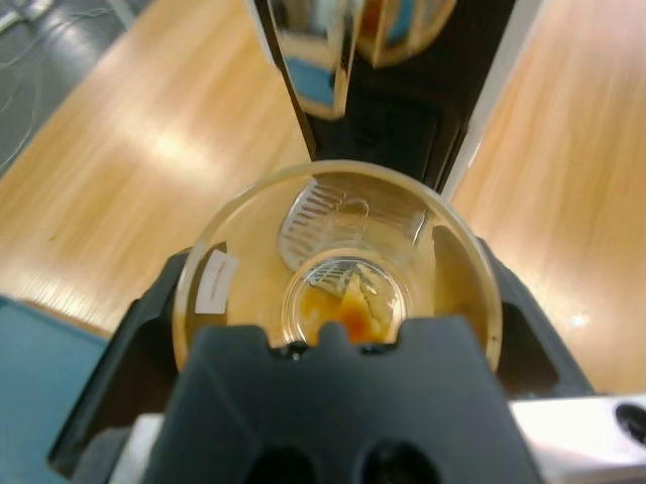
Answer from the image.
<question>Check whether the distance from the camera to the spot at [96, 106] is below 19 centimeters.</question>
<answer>no</answer>
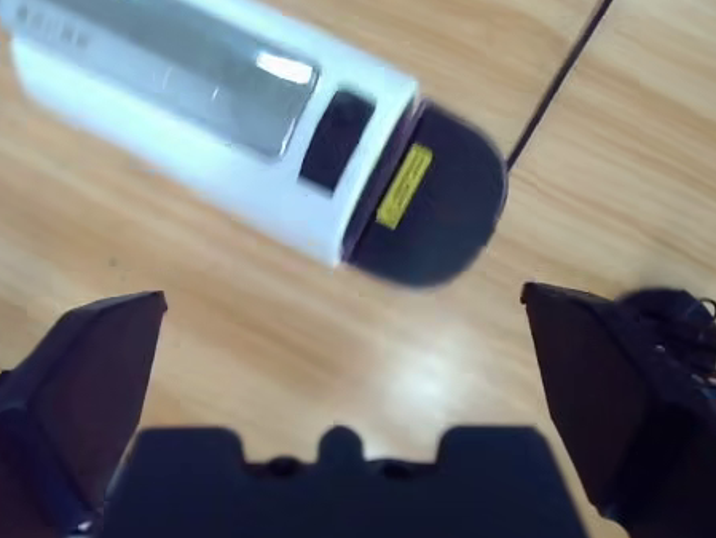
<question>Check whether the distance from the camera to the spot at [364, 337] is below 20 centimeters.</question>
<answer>no</answer>
